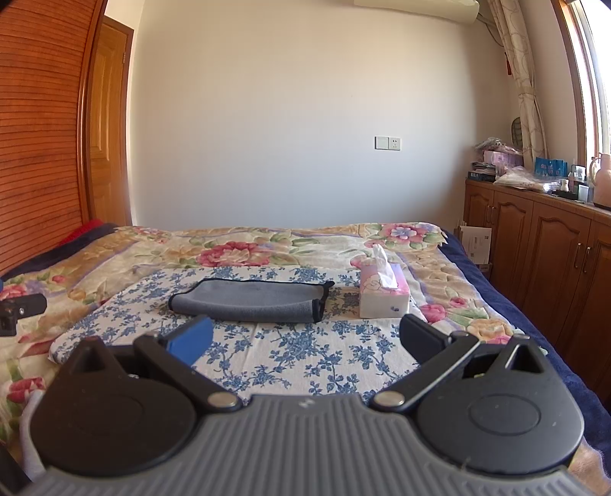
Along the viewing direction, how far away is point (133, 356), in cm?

Close to 7.5cm.

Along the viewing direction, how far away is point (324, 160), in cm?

Close to 175.5cm.

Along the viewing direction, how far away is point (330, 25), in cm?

Close to 145.3cm.

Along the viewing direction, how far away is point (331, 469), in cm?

Close to 3.7cm.

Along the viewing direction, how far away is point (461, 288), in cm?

Close to 63.9cm.

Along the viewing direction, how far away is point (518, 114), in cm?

Close to 140.6cm.

